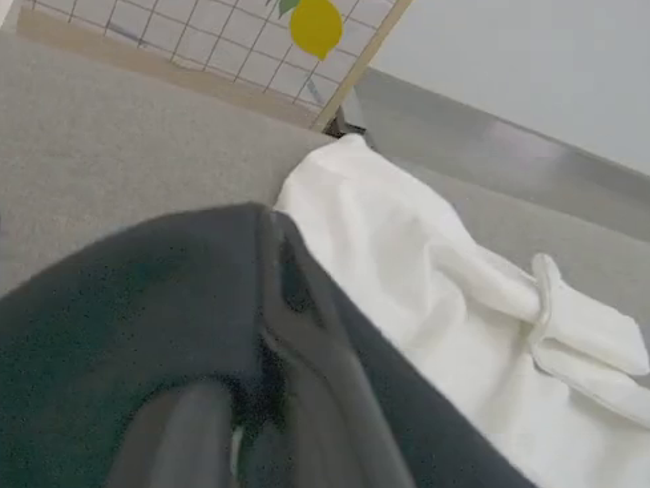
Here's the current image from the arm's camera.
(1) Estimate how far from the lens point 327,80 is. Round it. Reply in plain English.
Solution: The range from the camera to point 327,80 is 0.91 meters.
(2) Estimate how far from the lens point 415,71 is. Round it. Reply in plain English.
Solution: The range from the camera to point 415,71 is 1.13 meters.
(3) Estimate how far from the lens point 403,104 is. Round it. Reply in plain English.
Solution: The range from the camera to point 403,104 is 1.20 meters.
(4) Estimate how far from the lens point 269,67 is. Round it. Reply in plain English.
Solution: The range from the camera to point 269,67 is 0.89 meters.
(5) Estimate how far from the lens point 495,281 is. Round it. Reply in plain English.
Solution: The range from the camera to point 495,281 is 0.36 meters.
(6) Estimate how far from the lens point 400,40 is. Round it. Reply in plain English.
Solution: The range from the camera to point 400,40 is 1.08 meters.
